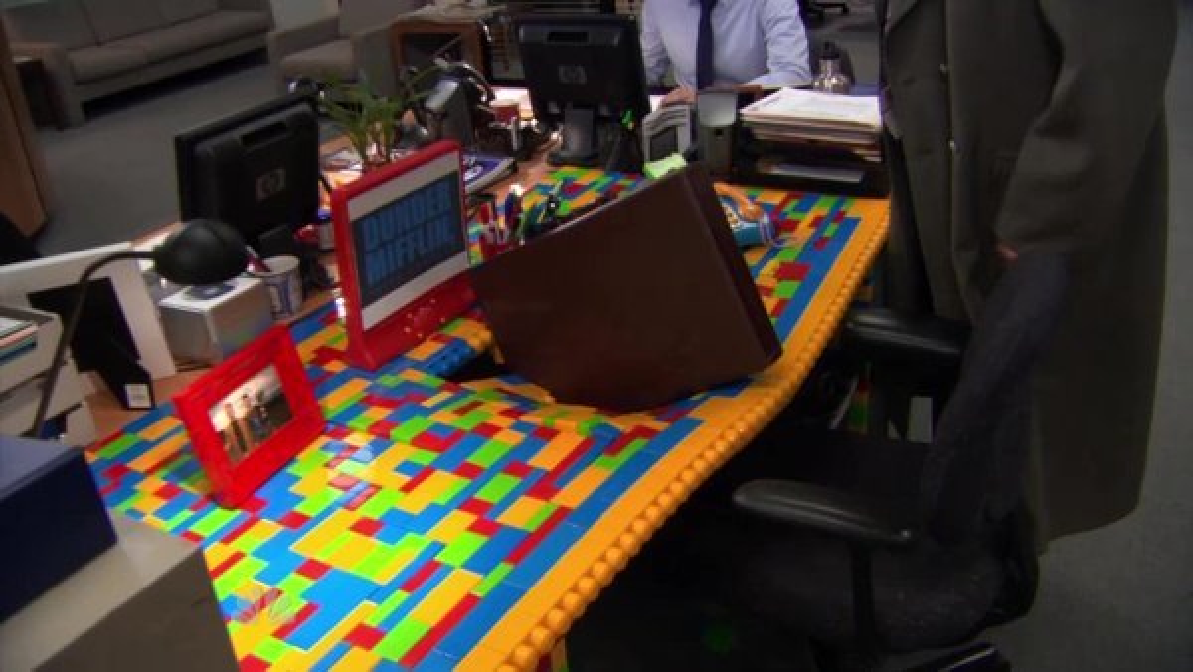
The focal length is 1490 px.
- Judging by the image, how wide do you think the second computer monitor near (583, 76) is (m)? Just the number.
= 0.40
